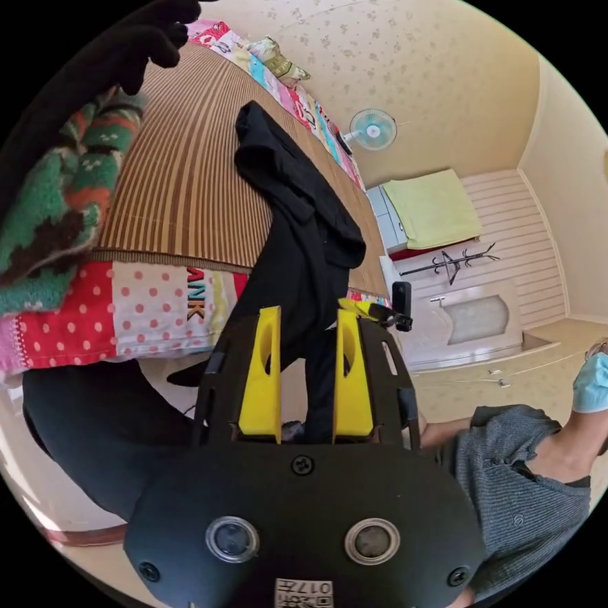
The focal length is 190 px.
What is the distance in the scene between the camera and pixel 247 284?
0.273m

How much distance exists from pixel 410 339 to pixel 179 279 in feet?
8.672

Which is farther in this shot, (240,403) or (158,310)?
(158,310)

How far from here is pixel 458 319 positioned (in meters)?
1.897

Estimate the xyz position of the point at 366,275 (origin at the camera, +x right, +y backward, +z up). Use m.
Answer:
(0.265, -0.794, 0.122)

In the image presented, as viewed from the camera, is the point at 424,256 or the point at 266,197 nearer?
the point at 266,197

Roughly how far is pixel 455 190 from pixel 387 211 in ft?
2.892

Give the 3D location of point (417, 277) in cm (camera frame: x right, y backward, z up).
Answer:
(140.9, -217.8, 34.3)

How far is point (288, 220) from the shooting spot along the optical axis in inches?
13.93

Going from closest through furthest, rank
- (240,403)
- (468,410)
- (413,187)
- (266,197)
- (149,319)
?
1. (240,403)
2. (149,319)
3. (266,197)
4. (468,410)
5. (413,187)

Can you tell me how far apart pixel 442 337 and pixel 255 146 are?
8.573 feet

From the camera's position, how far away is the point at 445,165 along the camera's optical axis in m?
1.559

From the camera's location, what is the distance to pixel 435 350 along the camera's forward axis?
2.090m

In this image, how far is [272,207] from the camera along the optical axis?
35.8 cm

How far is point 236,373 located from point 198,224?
0.222 meters

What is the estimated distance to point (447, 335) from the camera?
199.1 centimetres

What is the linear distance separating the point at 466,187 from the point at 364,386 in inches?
119.03

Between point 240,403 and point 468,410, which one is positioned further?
point 468,410

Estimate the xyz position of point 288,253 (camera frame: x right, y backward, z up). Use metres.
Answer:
(-0.028, -0.339, 0.089)

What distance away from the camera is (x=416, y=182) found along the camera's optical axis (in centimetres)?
177.2

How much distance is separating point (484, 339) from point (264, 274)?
2.664 meters

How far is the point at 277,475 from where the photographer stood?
41 mm

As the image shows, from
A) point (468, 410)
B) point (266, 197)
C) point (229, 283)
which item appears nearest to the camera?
point (229, 283)
